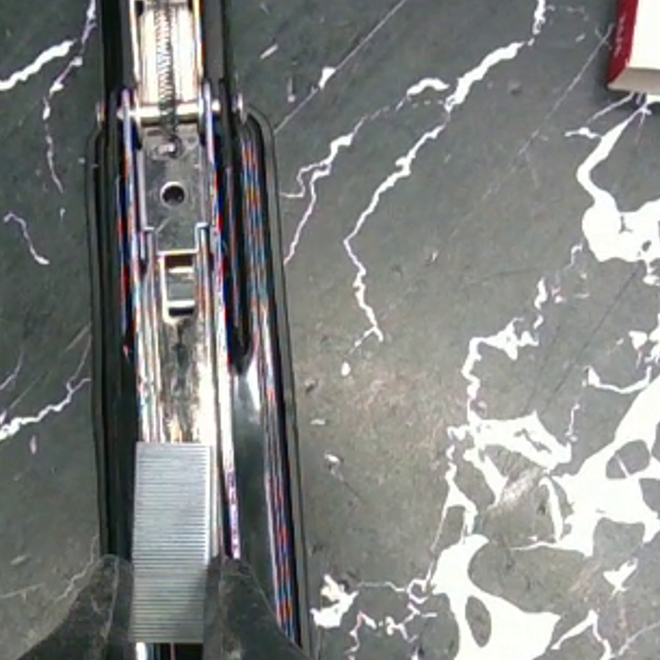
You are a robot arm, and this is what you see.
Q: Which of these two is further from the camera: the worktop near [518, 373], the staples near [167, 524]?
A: worktop
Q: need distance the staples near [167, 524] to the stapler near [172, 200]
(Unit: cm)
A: 5.8
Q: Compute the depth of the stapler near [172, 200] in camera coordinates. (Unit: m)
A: 0.164
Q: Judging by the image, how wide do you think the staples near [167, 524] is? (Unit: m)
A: 0.013
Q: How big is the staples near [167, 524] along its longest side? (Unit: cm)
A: 3.1
